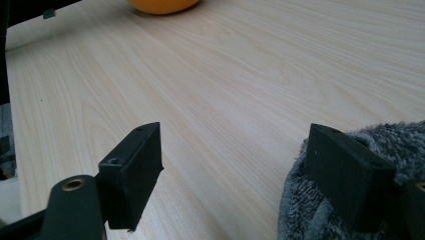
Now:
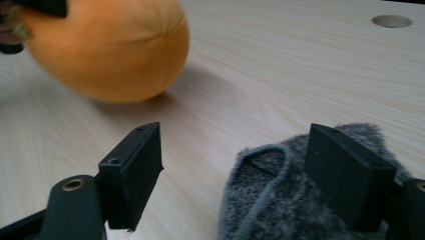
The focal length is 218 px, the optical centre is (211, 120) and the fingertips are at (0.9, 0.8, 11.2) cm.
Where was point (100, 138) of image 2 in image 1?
[139, 109]
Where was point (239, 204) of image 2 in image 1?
[302, 200]
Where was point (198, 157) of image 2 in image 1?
[247, 139]
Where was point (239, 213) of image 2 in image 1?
[302, 210]
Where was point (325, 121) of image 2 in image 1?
[405, 110]
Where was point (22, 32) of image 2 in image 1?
out of view
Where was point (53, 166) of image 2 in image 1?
[92, 135]
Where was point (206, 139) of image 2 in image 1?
[257, 120]
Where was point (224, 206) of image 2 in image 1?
[284, 200]
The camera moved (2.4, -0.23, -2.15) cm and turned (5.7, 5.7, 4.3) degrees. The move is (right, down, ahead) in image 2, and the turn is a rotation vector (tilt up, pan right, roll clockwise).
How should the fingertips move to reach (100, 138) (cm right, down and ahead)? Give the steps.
Match in image 1: (139, 109)
Lens distortion: small
With the camera's turn undone = (139, 109) rotated by (-5.7, -5.7, -4.3) degrees = (114, 137)
Shift in x = 114 - 100 = 14 px
Pixels from centre = 114 - 211 = -97 px
Depth = (focal length * move right - pixels from centre * move ahead) / shift = (218 * 2.4 - (-97) * (-2.15)) / 14 = (523.2 - 208.55) / 14 = 314.65 / 14 = 22.5 cm
Right of the camera = (x - centre x) * depth / focal length = (100 - 211) * 22.5 / 218 = -11.5 cm
Down from the camera = (y - centre y) * depth / focal length = (138 - 120) * 22.5 / 218 = 1.9 cm
Offset = (right, down, depth) - fingertips = (-11.5, 1.9, 22.5) - (0.9, 0.8, 11.2) = (-12.4, 1.1, 11.3) cm
Between the fingers? no
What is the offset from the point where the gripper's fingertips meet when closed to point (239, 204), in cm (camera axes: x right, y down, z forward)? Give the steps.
Match in image 1: (302, 200)
Lens distortion: small
With the camera's turn undone = (302, 200) rotated by (-5.7, -5.7, -4.3) degrees = (287, 216)
Shift in x = 287 - 239 = 48 px
Pixels from centre = 287 - 211 = 76 px
Depth = (focal length * move right - pixels from centre * move ahead) / shift = (218 * 2.4 - 76 * (-2.15)) / 48 = (523.2 - (-163.4)) / 48 = 686.6 / 48 = 14.3 cm
Right of the camera = (x - centre x) * depth / focal length = (239 - 211) * 14.3 / 218 = 1.8 cm
Down from the camera = (y - centre y) * depth / focal length = (204 - 120) * 14.3 / 218 = 5.5 cm
Offset = (right, down, depth) - fingertips = (1.8, 5.5, 14.3) - (0.9, 0.8, 11.2) = (0.9, 4.7, 3.1) cm
Between the fingers? no
